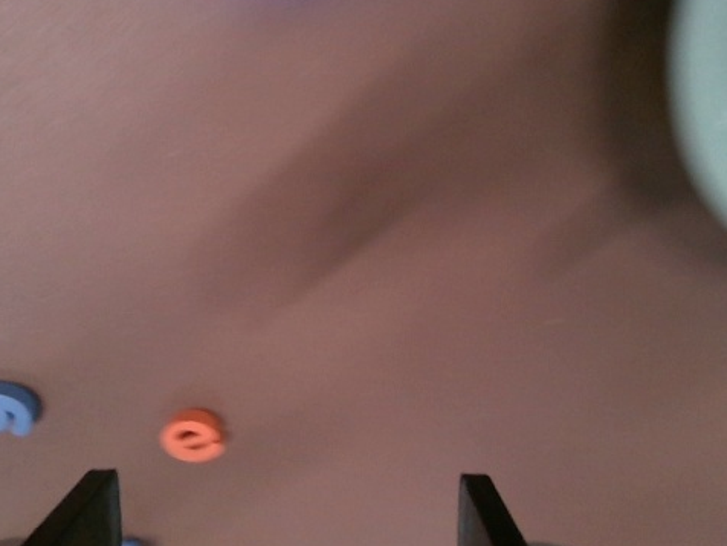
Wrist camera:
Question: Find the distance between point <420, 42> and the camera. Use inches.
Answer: About 7.8 inches from the camera.

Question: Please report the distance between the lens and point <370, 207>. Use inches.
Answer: About 8.9 inches from the camera.

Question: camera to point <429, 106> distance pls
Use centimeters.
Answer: Looks like 20.9 centimeters.

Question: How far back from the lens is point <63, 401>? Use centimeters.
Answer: Point <63, 401> sits about 25.9 centimeters away.

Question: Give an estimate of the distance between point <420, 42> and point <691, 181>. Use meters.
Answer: Roughly 0.119 meters in a straight line.

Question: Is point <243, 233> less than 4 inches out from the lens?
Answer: no

